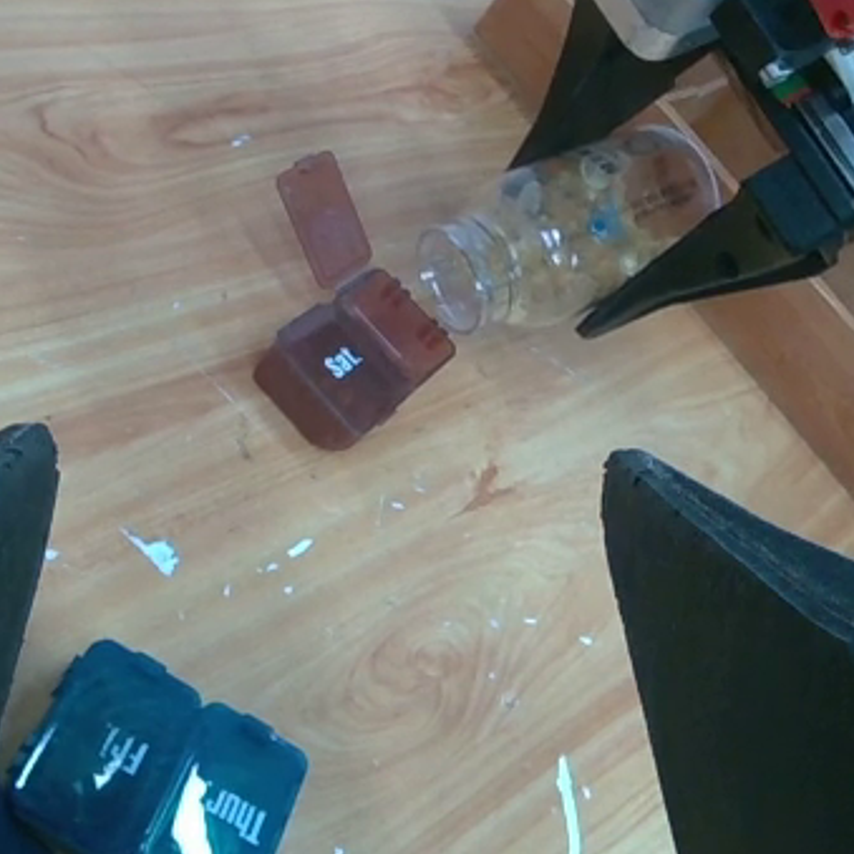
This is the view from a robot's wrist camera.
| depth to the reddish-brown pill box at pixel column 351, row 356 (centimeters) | 29.3 |
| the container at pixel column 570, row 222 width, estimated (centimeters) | 4.6 |
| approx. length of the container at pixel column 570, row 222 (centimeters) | 9.9 |
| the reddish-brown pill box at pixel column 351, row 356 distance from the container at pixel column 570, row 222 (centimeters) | 7.7 |
